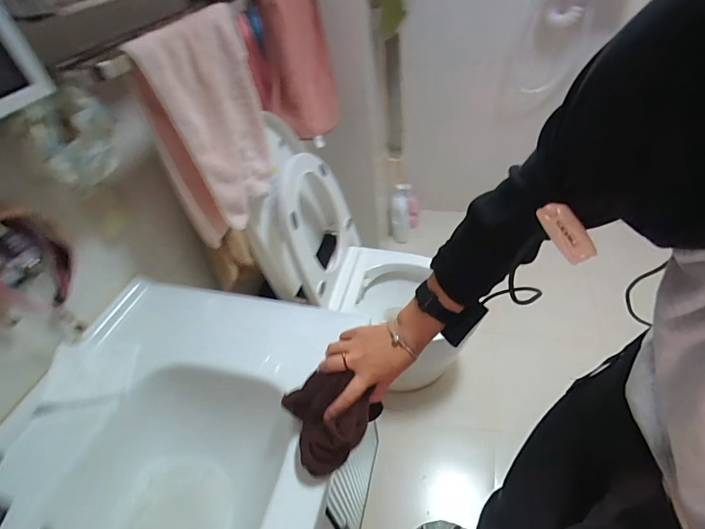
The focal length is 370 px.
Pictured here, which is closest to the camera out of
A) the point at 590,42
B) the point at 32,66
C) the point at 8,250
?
the point at 32,66

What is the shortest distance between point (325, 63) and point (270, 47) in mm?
262

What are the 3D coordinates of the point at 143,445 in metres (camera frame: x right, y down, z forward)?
(-0.318, 0.276, 0.567)

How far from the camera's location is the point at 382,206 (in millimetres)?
1808

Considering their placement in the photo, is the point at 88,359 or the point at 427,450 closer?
the point at 88,359

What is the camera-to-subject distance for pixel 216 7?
24.10 inches

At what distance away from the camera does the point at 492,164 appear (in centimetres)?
188.1

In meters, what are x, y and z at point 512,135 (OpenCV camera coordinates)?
(0.763, -0.617, 1.772)

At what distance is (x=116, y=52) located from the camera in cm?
50.2

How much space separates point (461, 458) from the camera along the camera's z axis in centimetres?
118.4

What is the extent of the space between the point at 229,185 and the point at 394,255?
0.719 metres

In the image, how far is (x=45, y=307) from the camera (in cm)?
53.8

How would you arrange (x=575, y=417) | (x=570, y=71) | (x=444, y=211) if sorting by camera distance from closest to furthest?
1. (x=575, y=417)
2. (x=570, y=71)
3. (x=444, y=211)

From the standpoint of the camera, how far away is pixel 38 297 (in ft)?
1.740

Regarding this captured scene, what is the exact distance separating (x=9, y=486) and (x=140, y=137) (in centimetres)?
51.3

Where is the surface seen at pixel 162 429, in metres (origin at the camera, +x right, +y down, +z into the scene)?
(-0.298, 0.259, 0.583)

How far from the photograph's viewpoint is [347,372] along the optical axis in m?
0.490

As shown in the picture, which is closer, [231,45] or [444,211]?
[231,45]

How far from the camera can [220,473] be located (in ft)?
1.976

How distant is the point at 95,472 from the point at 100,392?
0.121m

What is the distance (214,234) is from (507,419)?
106.6cm

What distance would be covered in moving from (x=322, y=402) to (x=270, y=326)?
0.313m
